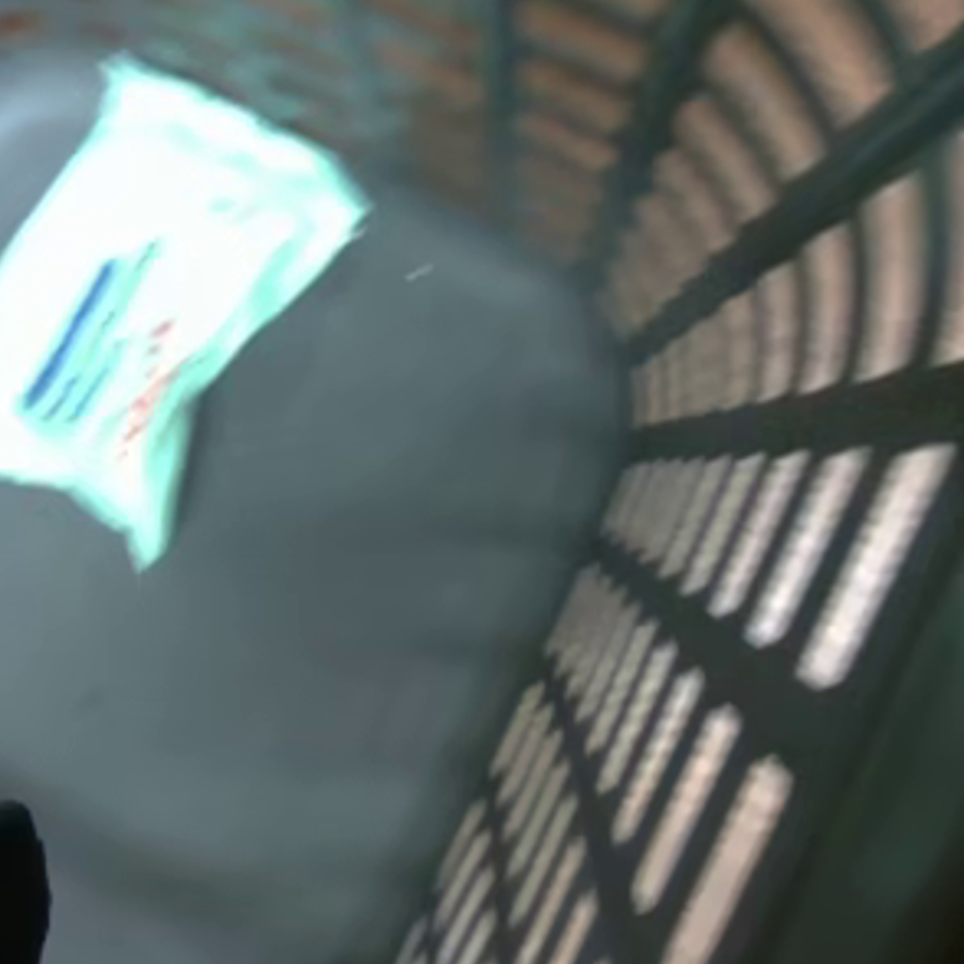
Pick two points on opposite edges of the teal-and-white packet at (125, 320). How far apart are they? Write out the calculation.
Real size ≈ 6.9 cm
Opposite edges: (6, 248), (217, 375)
Apparent size = √((217 − 6)² + (375 − 248)²) = 246 px
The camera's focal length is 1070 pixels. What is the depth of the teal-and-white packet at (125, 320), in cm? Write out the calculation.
Distance = focal length × real size ÷ apparent size = 1070 × 6.9 ÷ 246 = 30.0 cm
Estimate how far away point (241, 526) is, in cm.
31.7
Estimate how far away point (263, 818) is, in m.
0.319
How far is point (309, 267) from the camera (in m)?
0.314
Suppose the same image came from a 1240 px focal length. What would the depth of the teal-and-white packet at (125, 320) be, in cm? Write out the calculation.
Distance = focal length × real size ÷ apparent size = 1240 × 6.9 ÷ 246 = 34.8 cm
